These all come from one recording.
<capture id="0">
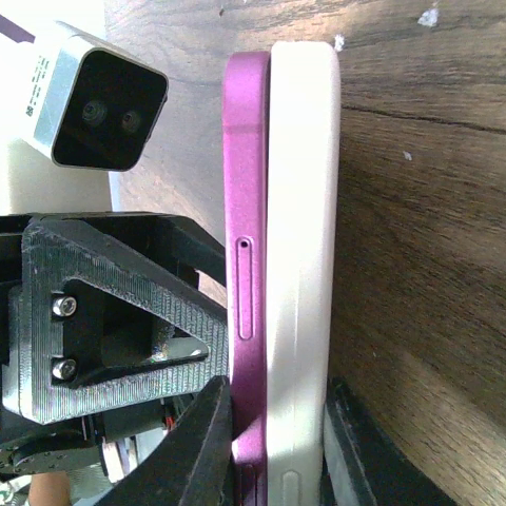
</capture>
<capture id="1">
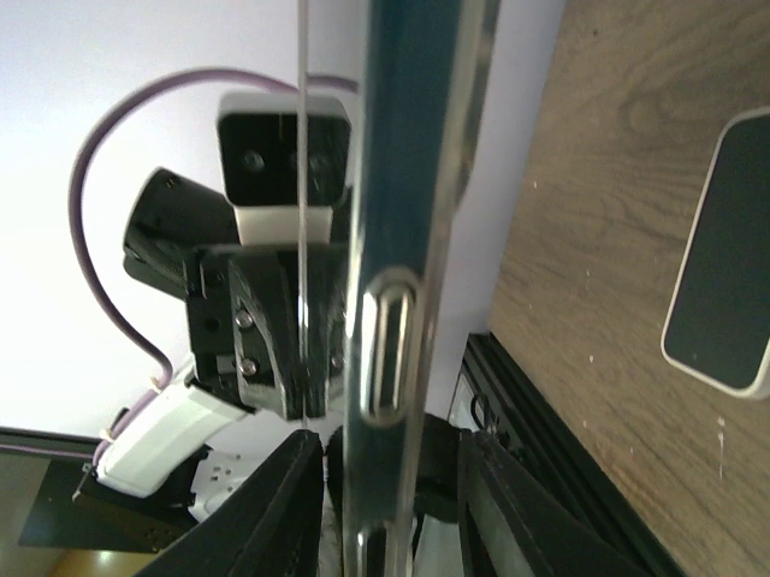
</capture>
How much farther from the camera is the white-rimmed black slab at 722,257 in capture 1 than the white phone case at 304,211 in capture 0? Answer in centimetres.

19.3

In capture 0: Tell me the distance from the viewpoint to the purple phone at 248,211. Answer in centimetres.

7.6

